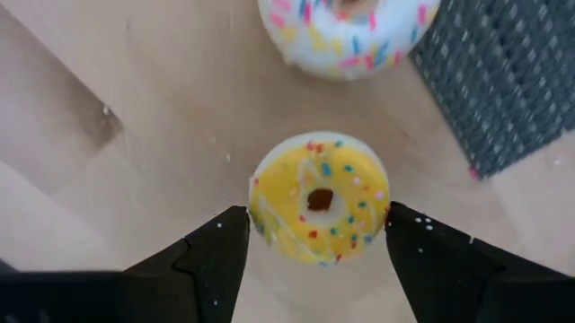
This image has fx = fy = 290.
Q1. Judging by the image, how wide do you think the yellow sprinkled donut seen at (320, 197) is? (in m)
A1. 0.046 meters

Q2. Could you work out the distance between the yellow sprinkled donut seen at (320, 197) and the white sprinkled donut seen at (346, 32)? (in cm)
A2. 5.0 centimeters

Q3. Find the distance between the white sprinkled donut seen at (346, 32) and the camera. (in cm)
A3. 7.4 centimeters

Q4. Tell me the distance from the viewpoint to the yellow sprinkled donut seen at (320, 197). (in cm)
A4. 9.7 centimeters

